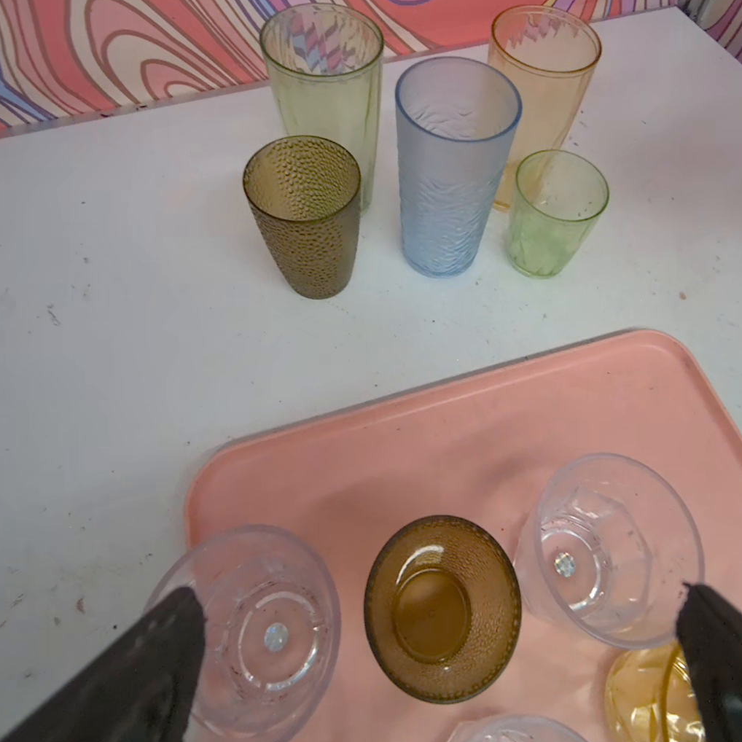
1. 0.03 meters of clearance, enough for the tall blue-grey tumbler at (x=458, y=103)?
no
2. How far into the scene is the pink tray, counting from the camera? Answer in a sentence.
The pink tray is at a depth of 0.329 meters.
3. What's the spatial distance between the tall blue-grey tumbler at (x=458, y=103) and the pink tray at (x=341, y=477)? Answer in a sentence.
A string stretched from the tall blue-grey tumbler at (x=458, y=103) to the pink tray at (x=341, y=477) would measure 0.263 meters.
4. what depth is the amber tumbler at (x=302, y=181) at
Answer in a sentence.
Measured from the camera, the amber tumbler at (x=302, y=181) is 0.374 meters away.
